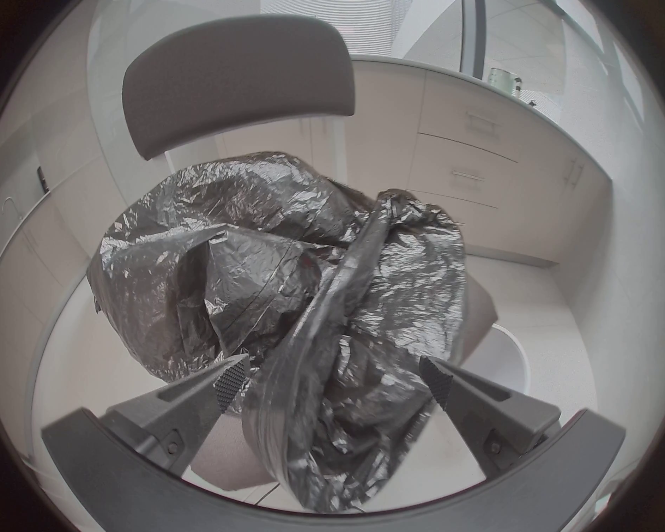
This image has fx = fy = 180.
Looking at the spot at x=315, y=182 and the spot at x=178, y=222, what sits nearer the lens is the spot at x=178, y=222.
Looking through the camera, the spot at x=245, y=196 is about 177 millimetres away.
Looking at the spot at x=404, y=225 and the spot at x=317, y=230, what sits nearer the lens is the spot at x=317, y=230.
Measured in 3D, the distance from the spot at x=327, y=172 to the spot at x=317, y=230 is 587 millimetres.
